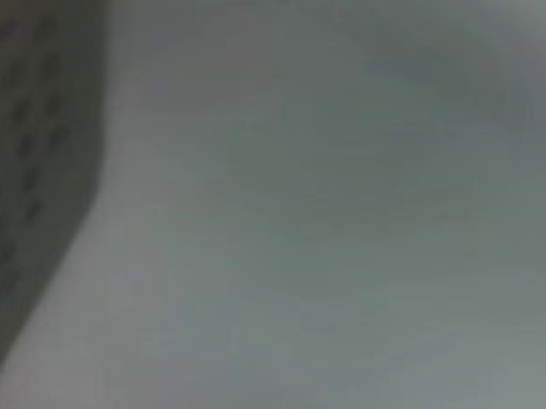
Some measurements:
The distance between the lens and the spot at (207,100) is 28.2 centimeters.
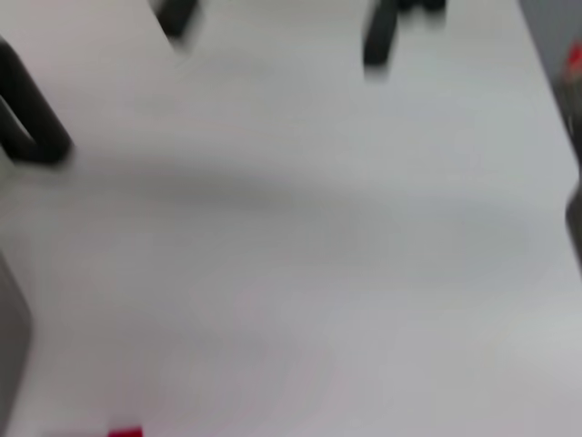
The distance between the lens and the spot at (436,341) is 32.8 centimeters.
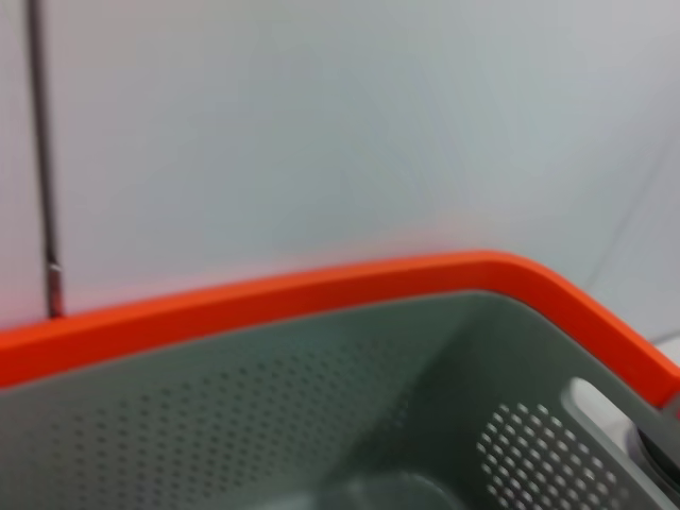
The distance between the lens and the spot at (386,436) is 43.6 centimeters.
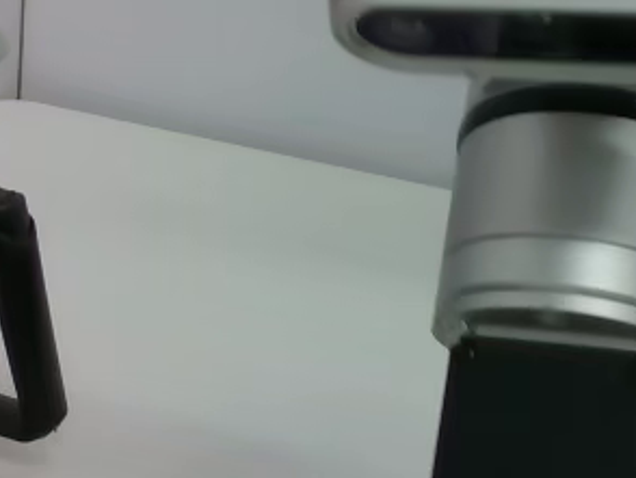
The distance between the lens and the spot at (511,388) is 22.9 centimeters.
